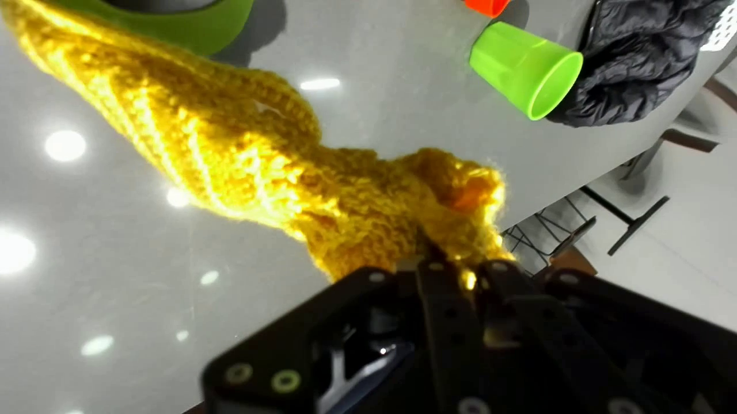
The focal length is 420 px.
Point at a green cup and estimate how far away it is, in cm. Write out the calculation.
Location: (524, 69)
Edge pixels: (487, 27), (565, 95)
Size in pixels = √((565 − 487)² + (95 − 27)²) = 103 px
Actual size ≈ 12.7 cm
Depth = focal length × actual size / size in pixels = 420 × 12.7 / 103 = 51.8 cm
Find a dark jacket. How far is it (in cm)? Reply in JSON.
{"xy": [633, 64], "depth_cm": 72.7}
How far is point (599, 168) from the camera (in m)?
1.454
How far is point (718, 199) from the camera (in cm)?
279.8
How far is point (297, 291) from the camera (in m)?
0.674
